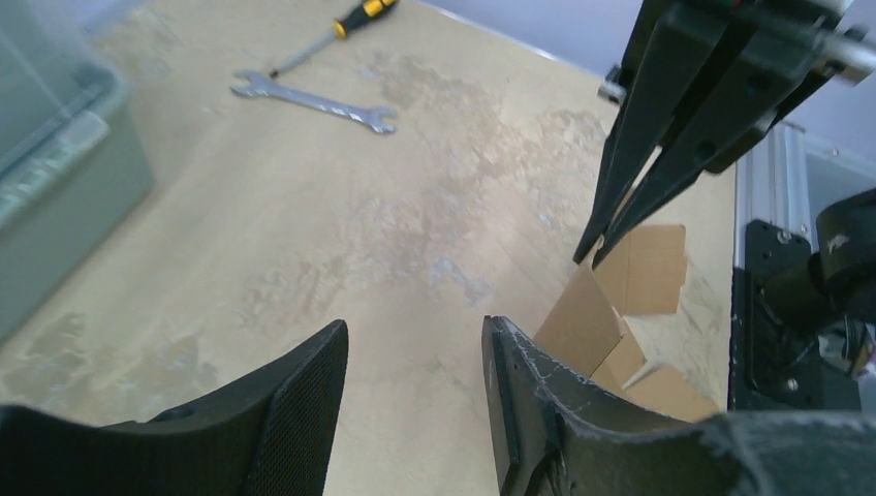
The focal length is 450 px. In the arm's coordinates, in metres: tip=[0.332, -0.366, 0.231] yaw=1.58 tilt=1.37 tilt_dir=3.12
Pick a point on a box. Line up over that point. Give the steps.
Box: pixel (633, 284)
Spot straight below the gripper: (389, 428)
Error right in the image ≈ 0.210 m
Error up in the image ≈ 0.120 m
Image right, in the arm's axes = (cos(yaw), sin(yaw)) = (cos(1.58), sin(1.58)) = (-0.009, 1.000)
Image up, in the arm's axes = (-sin(yaw), cos(yaw)) = (-1.000, -0.009)
Move = error right · image right + error up · image up = 0.210 · (-0.009, 1.000) + 0.120 · (-1.000, -0.009) = (-0.122, 0.209) m
Goal = tip + move = (0.332, -0.366) + (-0.122, 0.209) = (0.210, -0.157) m
Distance to move = √((-0.122)² + 0.209²) = 0.242 m
Lined up already (within 0.02 m)? 0.242 ≥ 0.02, so no
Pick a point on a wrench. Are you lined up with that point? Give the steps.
Wrench: pixel (262, 87)
Spot straight below the gripper: (389, 428)
Error right in the image ≈ -0.151 m
Error up in the image ≈ 0.323 m
Image right, in the arm's axes = (cos(yaw), sin(yaw)) = (cos(1.58), sin(1.58)) = (-0.009, 1.000)
Image up, in the arm's axes = (-sin(yaw), cos(yaw)) = (-1.000, -0.009)
Move = error right · image right + error up · image up = -0.151 · (-0.009, 1.000) + 0.323 · (-1.000, -0.009) = (-0.322, -0.154) m
Goal = tip + move = (0.332, -0.366) + (-0.322, -0.154) = (0.010, -0.520) m
Distance to move = √((-0.322)² + (-0.154)²) = 0.357 m
Lined up (within 0.02 m)? 0.357 ≥ 0.02, so no
